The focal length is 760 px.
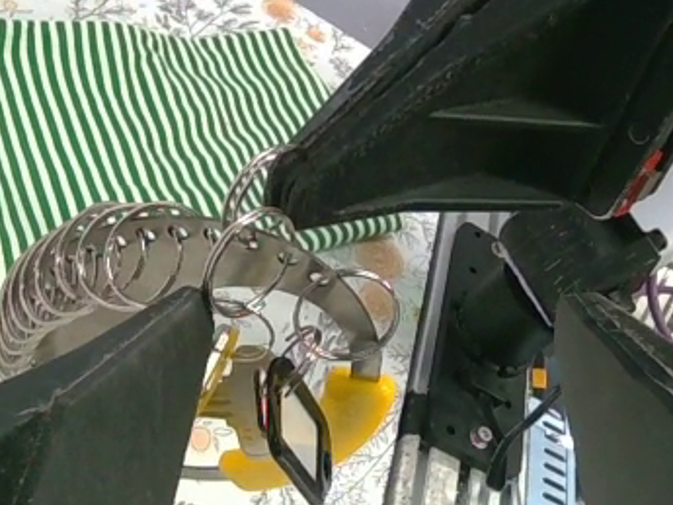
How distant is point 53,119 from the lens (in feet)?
1.486

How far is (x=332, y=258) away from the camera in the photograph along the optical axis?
20.32 inches

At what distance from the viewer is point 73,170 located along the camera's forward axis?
440mm

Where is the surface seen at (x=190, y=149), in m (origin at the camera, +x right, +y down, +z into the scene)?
(-0.094, -0.067, 0.498)

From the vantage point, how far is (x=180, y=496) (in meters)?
0.376

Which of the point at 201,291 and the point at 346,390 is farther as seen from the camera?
the point at 346,390

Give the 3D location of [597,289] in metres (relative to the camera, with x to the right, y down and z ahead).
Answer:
(0.147, 0.021, 0.416)

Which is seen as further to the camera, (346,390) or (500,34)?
(346,390)

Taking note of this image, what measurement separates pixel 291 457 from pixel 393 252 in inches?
15.05

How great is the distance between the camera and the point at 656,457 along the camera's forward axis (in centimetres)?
9.4

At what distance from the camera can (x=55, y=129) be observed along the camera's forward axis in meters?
0.450

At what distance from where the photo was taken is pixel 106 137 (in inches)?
18.38

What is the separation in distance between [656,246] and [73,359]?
379 mm

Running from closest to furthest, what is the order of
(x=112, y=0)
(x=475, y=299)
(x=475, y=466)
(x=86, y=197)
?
(x=86, y=197) → (x=475, y=466) → (x=475, y=299) → (x=112, y=0)

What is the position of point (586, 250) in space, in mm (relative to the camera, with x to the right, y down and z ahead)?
(142, -1, 421)

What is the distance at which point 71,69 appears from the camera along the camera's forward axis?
0.478 metres

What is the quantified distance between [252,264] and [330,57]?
20.81 inches

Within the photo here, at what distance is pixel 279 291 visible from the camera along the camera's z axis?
16.3 cm

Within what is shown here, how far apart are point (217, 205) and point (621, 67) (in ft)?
1.118

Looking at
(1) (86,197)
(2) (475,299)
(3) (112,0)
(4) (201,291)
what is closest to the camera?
(4) (201,291)

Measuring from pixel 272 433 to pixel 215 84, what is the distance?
0.409 m

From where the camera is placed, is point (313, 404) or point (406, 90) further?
point (313, 404)

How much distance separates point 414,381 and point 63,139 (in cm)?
25.9
